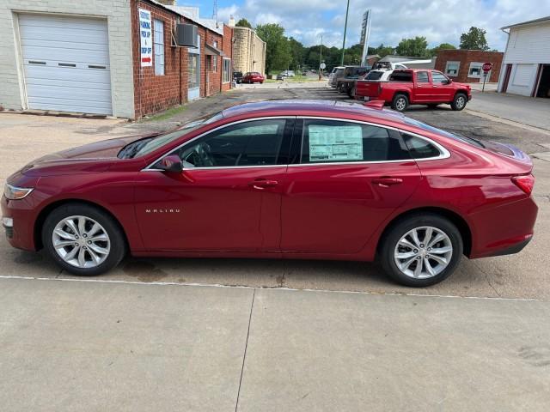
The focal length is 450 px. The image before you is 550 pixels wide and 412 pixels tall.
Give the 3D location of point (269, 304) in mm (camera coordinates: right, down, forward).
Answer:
(-45, 796, 3609)

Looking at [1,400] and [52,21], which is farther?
[52,21]

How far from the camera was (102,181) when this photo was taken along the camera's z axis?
146 inches

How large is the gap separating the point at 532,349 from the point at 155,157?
3.20m

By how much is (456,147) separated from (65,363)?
11.2 ft

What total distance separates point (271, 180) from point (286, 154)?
28 cm

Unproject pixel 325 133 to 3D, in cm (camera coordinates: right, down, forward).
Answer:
(43, -62, 379)

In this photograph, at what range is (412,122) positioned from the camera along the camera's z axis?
13.5 ft

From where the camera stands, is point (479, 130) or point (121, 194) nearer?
point (121, 194)

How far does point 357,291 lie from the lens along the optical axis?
3.88 metres

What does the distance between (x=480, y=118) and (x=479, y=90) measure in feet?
73.3

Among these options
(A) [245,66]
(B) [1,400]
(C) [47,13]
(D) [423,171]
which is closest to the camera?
(B) [1,400]

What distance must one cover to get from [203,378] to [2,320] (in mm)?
1666

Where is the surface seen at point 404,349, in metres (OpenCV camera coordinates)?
(0.89, 0.99, 3.08)

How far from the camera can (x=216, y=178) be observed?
12.1 feet

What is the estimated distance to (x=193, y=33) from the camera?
17875mm

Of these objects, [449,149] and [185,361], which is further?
[449,149]

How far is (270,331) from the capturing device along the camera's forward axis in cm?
325

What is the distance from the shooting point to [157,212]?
3758mm

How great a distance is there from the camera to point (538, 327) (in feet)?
11.1

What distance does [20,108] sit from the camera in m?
14.0

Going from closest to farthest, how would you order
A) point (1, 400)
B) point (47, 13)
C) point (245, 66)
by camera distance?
point (1, 400) < point (47, 13) < point (245, 66)

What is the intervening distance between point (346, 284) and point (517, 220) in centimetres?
156
